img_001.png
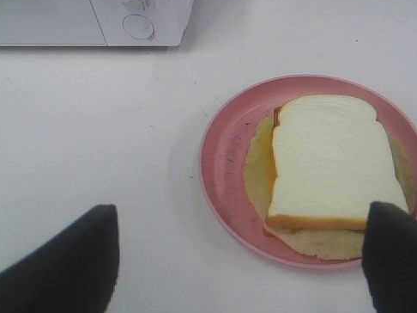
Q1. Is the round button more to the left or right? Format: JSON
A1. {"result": "left"}

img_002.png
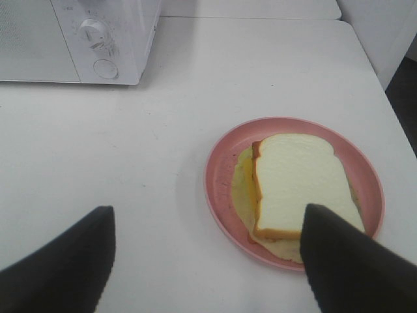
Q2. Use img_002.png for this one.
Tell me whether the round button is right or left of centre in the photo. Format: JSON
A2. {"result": "left"}

